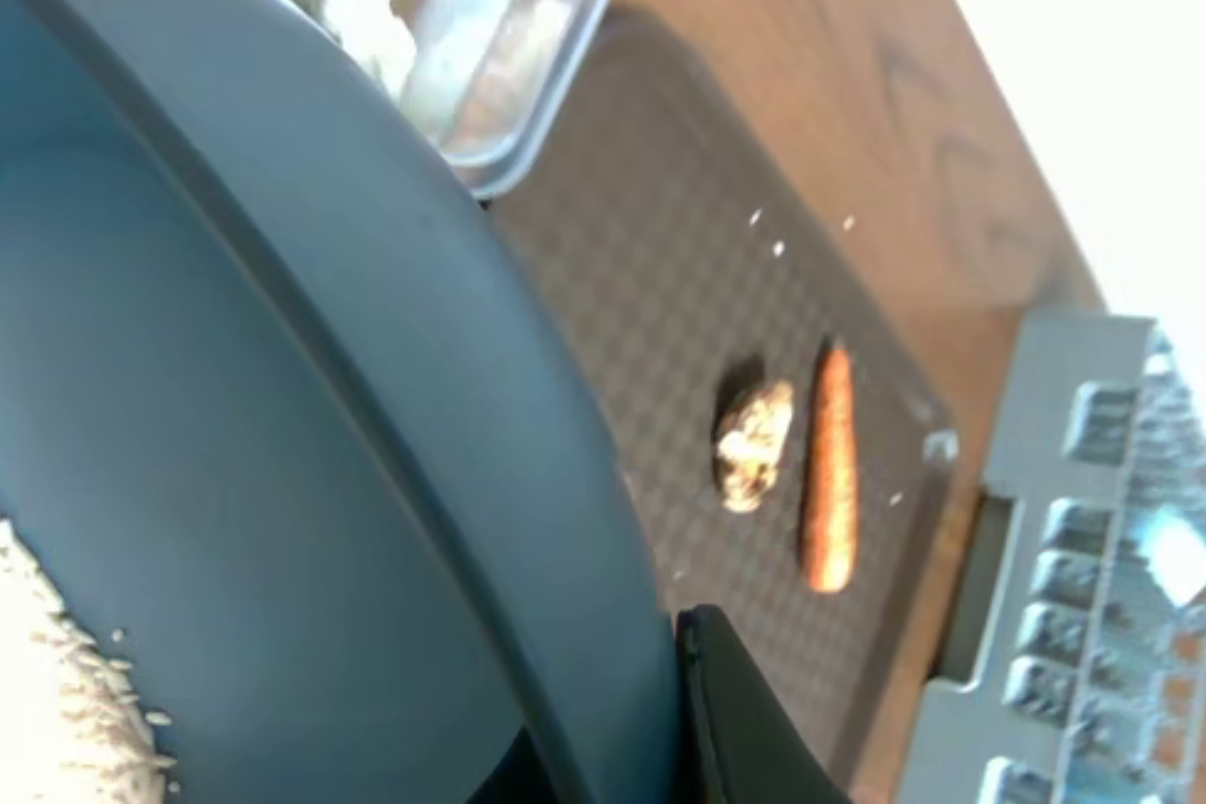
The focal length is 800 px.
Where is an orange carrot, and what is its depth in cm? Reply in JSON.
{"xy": [829, 543], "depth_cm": 44.4}
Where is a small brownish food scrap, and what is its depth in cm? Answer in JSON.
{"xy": [753, 430], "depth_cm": 37.8}
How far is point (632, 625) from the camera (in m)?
0.07
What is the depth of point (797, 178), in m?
0.43
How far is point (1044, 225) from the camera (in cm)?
68.8
